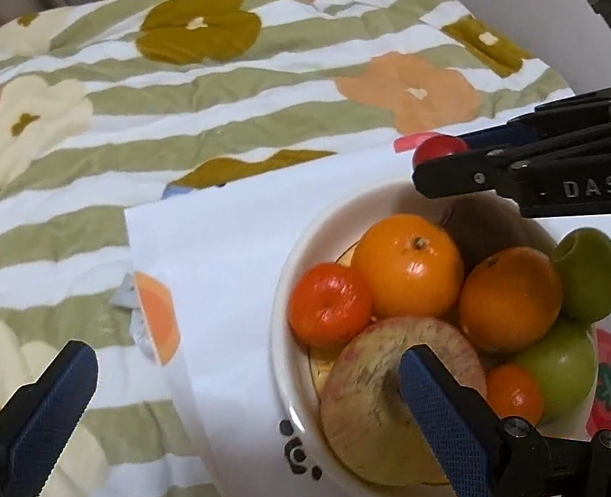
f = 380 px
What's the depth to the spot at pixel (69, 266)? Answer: Approximately 0.420 m
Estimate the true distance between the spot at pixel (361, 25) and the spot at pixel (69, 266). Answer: Approximately 0.701 m
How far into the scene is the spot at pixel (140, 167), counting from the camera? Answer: Approximately 0.514 m
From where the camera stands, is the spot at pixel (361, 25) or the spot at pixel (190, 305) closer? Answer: The spot at pixel (190, 305)
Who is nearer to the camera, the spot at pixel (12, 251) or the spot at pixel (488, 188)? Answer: The spot at pixel (488, 188)
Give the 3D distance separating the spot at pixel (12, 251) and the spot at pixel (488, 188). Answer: Approximately 0.557 m
